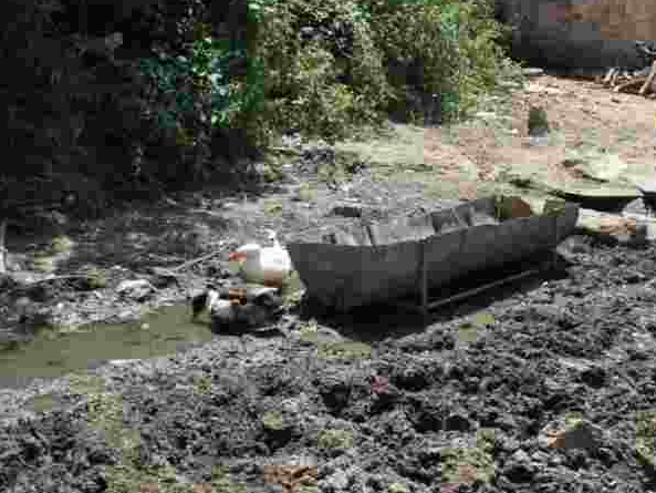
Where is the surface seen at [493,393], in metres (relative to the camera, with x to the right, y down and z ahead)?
(0.87, 0.77, 5.24)

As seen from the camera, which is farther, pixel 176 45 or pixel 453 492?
pixel 176 45

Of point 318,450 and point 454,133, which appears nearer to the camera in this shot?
point 318,450

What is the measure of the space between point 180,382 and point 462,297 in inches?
94.1

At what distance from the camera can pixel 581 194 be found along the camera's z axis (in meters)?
9.27

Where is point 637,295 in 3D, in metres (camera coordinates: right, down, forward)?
(2.17, 0.34, 6.95)

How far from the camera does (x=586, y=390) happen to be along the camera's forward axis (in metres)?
5.30

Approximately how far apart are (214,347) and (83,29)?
4895mm

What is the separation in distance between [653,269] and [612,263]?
329 mm

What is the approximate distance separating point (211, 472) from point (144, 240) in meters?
3.94

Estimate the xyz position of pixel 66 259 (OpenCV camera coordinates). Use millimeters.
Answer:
(-1964, 99, 7404)

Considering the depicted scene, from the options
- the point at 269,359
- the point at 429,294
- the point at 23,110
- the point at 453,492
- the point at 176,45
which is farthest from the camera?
the point at 176,45

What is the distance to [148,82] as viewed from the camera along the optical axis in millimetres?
9525

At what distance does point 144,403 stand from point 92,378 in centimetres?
62

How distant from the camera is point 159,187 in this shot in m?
9.24

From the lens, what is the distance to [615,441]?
469cm

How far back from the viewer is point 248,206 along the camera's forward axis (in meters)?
9.05

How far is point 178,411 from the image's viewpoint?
482 cm

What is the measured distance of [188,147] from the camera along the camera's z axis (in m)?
9.46

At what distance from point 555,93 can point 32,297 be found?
11.7 m

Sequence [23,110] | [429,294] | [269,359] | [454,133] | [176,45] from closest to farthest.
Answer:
[269,359] → [429,294] → [23,110] → [176,45] → [454,133]

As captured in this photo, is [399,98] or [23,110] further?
[399,98]

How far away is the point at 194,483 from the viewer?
415 cm
